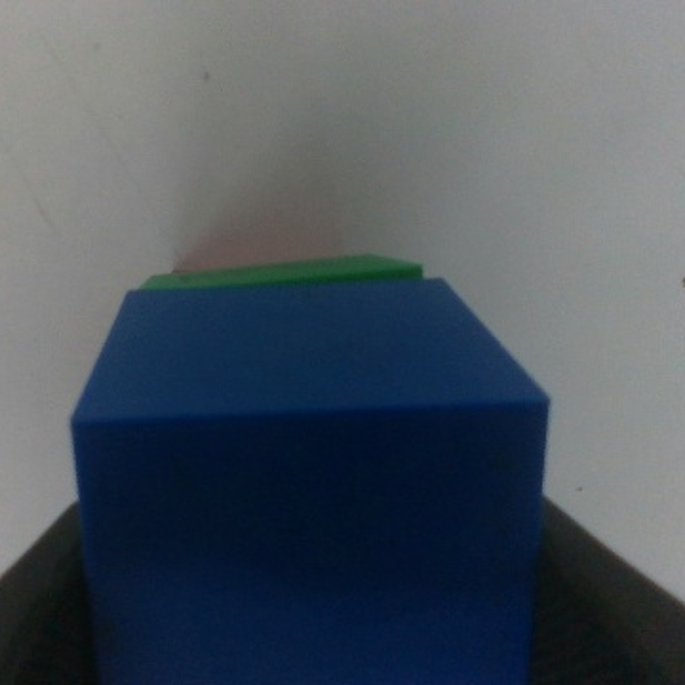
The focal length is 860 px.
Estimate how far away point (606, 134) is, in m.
0.241
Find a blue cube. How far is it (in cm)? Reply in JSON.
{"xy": [307, 476], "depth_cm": 10.3}
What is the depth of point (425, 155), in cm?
23.8
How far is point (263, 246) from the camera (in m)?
0.238
